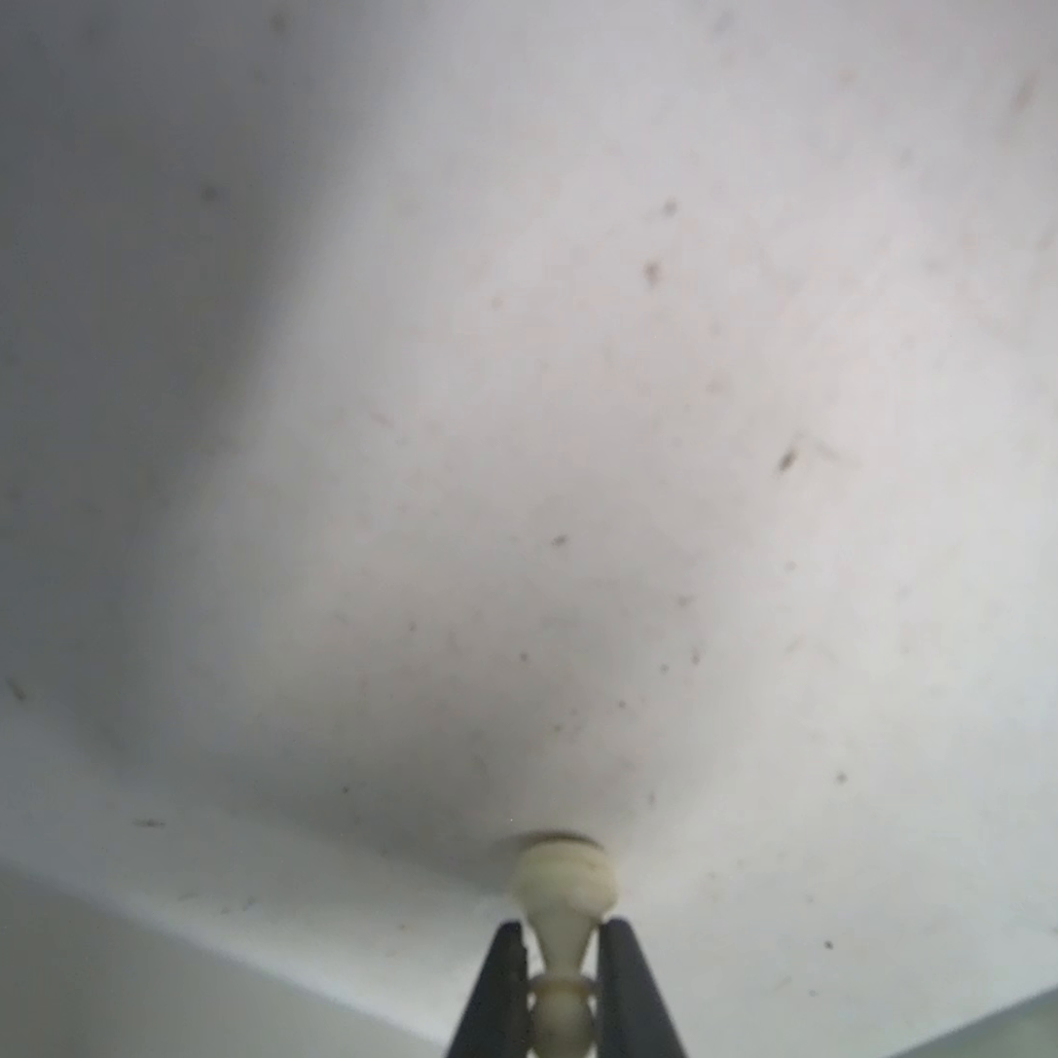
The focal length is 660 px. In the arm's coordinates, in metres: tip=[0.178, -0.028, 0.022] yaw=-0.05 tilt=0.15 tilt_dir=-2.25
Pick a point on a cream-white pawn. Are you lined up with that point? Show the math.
Cream-white pawn: at (567, 878)
Spot straight below the gripper: (552, 965)
Gap right in the image ≈ 0.002 m
Gap up in the image ≈ 0.009 m
Image right, in the arm's axes = (cos(yaw), sin(yaw)) = (cos(-0.05), sin(-0.05)) = (0.999, -0.050)
Image up, in the arm's axes = (-sin(yaw), cos(yaw)) = (0.050, 0.999)
Move = gap right * image right + gap up * image up = 0.002 * (0.999, -0.050) + 0.009 * (0.050, 0.999) = (0.002, 0.009) m
New position = tip + move = (0.178, -0.028) + (0.002, 0.009) = (0.180, -0.019) m
Length of the move = sqrt(0.002^2 + 0.009^2) = 0.009 m
Lined up (within 0.02 m)? 0.009 < 0.02, so yes
